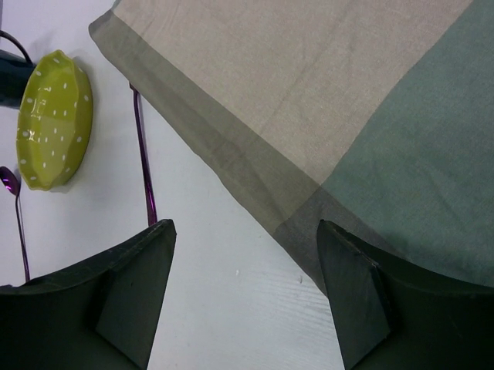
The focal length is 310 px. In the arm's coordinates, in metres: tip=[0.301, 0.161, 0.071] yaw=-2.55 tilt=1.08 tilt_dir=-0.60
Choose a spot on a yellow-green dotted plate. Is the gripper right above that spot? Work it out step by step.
Yellow-green dotted plate: pixel (55, 112)
Spot straight below the gripper: (298, 223)
Gap right in the picture ~ -0.372 m
Gap up in the picture ~ 0.153 m
Picture right, in the arm's axes = (cos(yaw), sin(yaw)) = (cos(-2.55), sin(-2.55)) = (-0.830, -0.558)
Picture up, in the arm's axes = (-sin(yaw), cos(yaw)) = (0.558, -0.830)
Move = gap right * picture right + gap up * picture up = -0.372 * (-0.830, -0.558) + 0.153 * (0.558, -0.830) = (0.394, 0.081) m
Goal = tip + move = (0.301, 0.161) + (0.394, 0.081) = (0.695, 0.242) m
Length of the move = sqrt(0.394**2 + 0.081**2) = 0.402 m
Lined up (within 0.02 m)? 0.402 >= 0.02, so no
